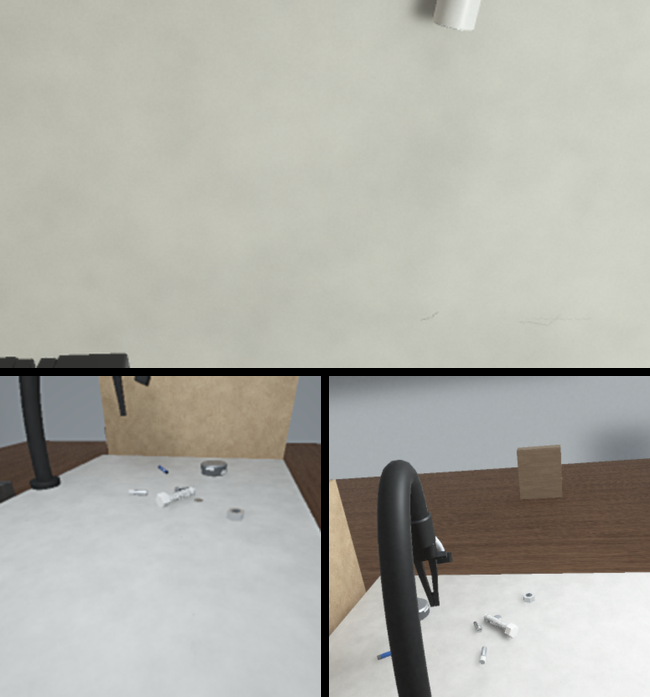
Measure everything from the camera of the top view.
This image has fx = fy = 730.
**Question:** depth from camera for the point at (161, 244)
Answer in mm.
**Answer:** 286 mm

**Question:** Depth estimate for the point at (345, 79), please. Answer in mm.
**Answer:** 265 mm

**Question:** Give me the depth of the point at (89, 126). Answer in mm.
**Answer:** 267 mm

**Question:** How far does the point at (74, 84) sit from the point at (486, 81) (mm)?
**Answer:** 149 mm

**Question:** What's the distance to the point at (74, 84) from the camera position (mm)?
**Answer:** 261 mm

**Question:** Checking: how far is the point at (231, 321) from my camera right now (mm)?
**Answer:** 301 mm

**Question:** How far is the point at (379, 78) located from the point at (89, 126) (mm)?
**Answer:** 107 mm

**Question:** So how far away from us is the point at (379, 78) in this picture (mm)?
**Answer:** 266 mm

